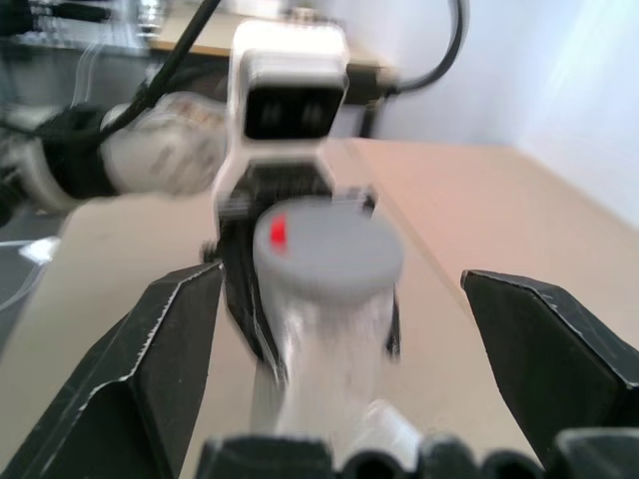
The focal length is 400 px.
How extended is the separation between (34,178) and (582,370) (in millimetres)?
309

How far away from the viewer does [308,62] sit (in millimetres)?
150

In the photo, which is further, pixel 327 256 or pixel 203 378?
pixel 327 256

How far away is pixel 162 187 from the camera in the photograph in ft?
0.853

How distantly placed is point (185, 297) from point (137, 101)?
16.4cm

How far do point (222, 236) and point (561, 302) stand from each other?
0.438 feet

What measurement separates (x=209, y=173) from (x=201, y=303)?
190 millimetres

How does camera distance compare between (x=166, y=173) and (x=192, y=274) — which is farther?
(x=166, y=173)

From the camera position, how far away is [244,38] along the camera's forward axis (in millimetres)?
149

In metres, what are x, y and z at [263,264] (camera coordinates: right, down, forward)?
(-0.016, 0.008, 0.124)

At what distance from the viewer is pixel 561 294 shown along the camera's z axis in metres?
0.075

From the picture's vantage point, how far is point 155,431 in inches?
2.45

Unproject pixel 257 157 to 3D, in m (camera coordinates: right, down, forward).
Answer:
(-0.026, -0.038, 0.180)

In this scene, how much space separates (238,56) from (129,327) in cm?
12.0

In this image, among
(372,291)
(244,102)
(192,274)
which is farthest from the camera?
(244,102)

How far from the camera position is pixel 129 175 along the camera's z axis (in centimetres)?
25.3

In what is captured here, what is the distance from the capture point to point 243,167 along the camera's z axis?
0.591 feet

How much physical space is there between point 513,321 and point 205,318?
2.60 inches

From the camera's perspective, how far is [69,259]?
15.01 inches

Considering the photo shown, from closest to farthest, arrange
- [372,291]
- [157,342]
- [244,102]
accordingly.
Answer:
[157,342] → [372,291] → [244,102]

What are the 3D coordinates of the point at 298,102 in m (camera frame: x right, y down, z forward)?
(-0.006, -0.055, 0.157)

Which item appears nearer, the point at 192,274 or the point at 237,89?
the point at 192,274

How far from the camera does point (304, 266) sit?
0.383 ft
